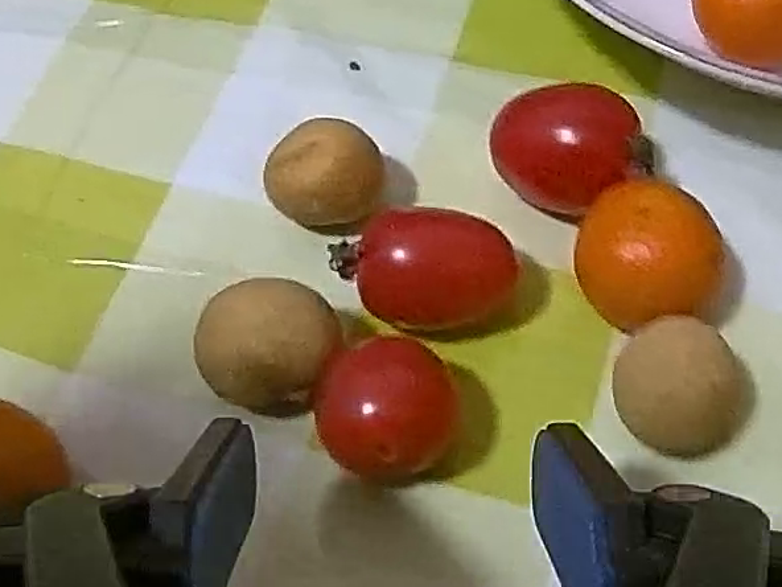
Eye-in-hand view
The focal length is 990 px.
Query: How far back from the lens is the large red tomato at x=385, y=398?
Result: about 185 millimeters
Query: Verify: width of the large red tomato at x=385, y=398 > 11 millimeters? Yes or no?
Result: yes
